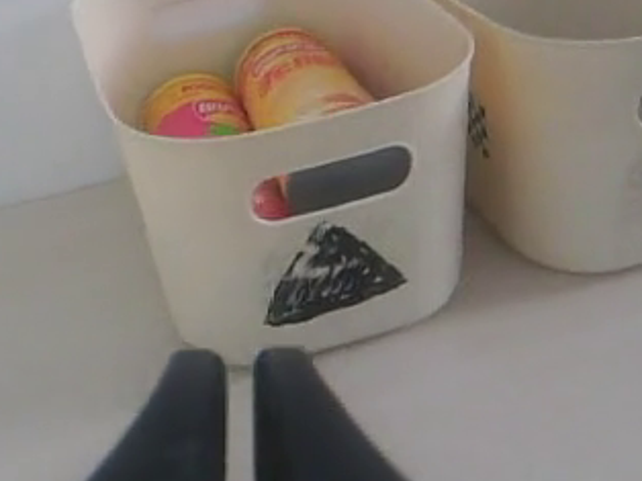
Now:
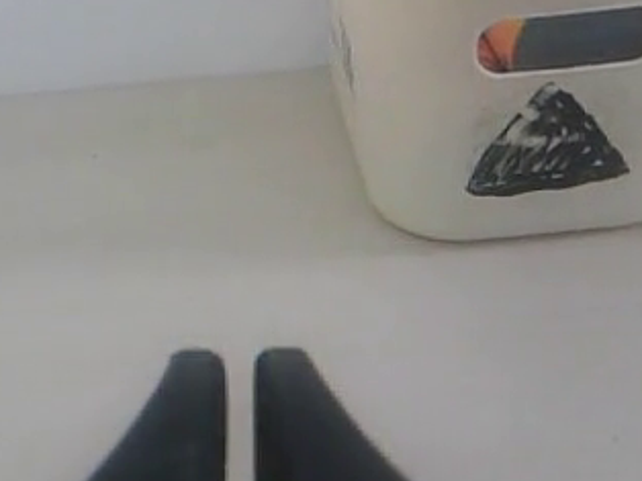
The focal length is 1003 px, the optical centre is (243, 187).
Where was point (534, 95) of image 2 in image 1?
[311, 233]
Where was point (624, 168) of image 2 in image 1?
[402, 279]
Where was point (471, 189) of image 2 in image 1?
[269, 321]
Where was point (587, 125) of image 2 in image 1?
[363, 250]
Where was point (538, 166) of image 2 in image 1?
[326, 292]
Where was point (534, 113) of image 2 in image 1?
[314, 248]
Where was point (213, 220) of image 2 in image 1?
[30, 376]
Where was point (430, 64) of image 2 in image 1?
[211, 223]
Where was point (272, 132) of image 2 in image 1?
[79, 260]
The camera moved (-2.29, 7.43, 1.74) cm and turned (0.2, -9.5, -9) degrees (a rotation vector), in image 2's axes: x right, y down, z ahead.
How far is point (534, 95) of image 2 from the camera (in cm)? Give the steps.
Same point in image 1: (311, 233)
Lens distortion: small
With the camera's turn undone = (311, 233) rotated by (-0.2, 9.5, 9) degrees = (472, 261)
Shift in y = 261 - 95 = 166 px
Pixels from centre = 261 - 187 = 74 px
Depth = (focal length * move down - pixels from centre * move ahead) / shift = (1003 * 7.43 - 74 * 1.74) / 166 = (7452.29 - 128.76) / 166 = 7323.53 / 166 = 44.1 cm
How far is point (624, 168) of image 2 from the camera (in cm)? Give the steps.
Same point in image 1: (402, 279)
Lens distortion: small
With the camera's turn undone = (402, 279) rotated by (-0.2, 9.5, 9) degrees = (560, 324)
Shift in y = 324 - 168 = 156 px
Pixels from centre = 324 - 187 = 137 px
Depth = (focal length * move down - pixels from centre * move ahead) / shift = (1003 * 7.43 - 137 * 1.74) / 156 = (7452.29 - 238.38) / 156 = 7213.91 / 156 = 46.2 cm
